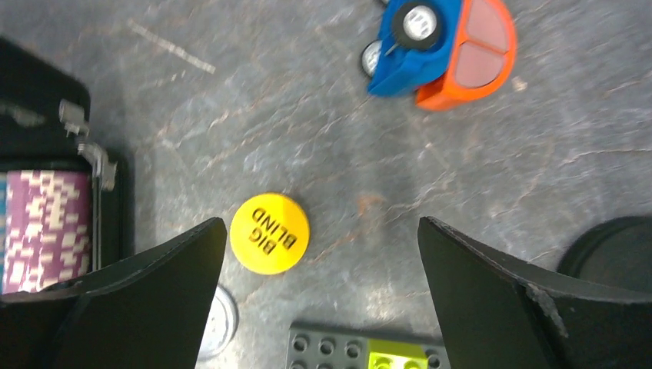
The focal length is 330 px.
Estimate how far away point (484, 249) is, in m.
0.102
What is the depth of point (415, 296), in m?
0.209
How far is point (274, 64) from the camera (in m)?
0.219
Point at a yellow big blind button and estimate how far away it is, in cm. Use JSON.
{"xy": [270, 228], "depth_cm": 20.8}
